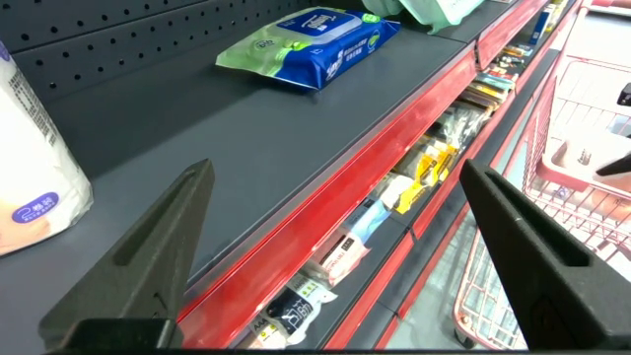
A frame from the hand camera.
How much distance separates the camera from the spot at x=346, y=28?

37.6 cm

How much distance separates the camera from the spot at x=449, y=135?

90.6 cm

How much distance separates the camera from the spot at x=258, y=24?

47.9 cm

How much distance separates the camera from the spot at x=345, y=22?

38.6 cm

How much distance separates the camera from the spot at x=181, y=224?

9.7 cm

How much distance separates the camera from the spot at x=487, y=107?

105.6 cm

